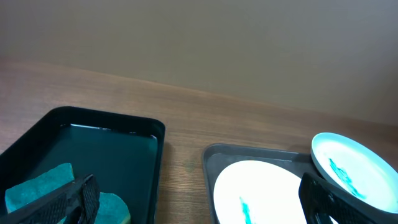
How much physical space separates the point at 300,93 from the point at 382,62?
0.819 ft

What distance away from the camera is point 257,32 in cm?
54.0

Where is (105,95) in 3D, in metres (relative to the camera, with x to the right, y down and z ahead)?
(-0.219, -0.039, 0.473)

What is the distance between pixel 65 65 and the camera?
1.830 ft

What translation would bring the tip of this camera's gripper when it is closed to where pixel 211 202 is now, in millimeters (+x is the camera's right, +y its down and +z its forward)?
(19, 94, 190)

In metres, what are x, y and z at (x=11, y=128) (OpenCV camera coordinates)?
(-0.305, 0.026, 0.323)

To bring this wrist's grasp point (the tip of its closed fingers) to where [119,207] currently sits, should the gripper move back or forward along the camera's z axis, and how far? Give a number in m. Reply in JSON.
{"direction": "forward", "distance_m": 0.120}

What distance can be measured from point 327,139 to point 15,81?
0.716 metres

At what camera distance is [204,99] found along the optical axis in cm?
57.9

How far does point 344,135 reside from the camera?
1.935 feet

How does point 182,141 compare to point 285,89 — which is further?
point 285,89

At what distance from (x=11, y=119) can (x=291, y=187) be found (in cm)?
48.7

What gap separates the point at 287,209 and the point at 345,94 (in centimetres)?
54.0

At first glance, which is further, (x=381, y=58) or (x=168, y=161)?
(x=381, y=58)

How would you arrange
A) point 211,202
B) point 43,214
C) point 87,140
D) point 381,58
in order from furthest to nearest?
point 381,58 > point 87,140 > point 211,202 > point 43,214

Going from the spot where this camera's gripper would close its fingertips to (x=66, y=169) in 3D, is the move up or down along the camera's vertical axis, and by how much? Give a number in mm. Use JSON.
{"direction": "down", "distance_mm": 36}

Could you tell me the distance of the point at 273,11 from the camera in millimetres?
514

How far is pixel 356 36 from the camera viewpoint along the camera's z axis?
0.559m

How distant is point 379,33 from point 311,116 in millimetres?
287

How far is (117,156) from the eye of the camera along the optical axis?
12.48 inches

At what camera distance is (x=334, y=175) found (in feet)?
1.259

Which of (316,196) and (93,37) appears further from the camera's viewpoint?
(93,37)

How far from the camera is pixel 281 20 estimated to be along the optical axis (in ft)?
1.724

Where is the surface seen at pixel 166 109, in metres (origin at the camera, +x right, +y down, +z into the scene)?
(-0.078, -0.007, 0.481)

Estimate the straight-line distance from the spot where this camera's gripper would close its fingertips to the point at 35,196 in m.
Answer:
0.208

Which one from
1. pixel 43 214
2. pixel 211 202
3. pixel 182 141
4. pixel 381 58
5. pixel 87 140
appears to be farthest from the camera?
pixel 381 58

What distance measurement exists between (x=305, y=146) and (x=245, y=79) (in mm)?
252
